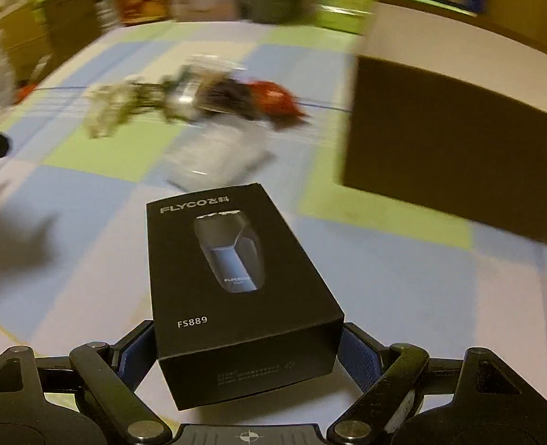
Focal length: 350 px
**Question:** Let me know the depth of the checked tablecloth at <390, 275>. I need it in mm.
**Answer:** Approx. 229 mm.

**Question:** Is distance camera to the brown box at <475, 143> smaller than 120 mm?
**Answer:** No.

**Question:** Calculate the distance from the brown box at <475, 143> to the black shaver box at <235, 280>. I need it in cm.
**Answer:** Approx. 18.7 cm.

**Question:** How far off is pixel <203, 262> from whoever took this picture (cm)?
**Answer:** Approx. 13.1 cm.

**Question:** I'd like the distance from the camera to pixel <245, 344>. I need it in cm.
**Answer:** Approx. 10.5 cm.

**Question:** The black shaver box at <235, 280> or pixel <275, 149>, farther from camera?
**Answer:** Pixel <275, 149>.

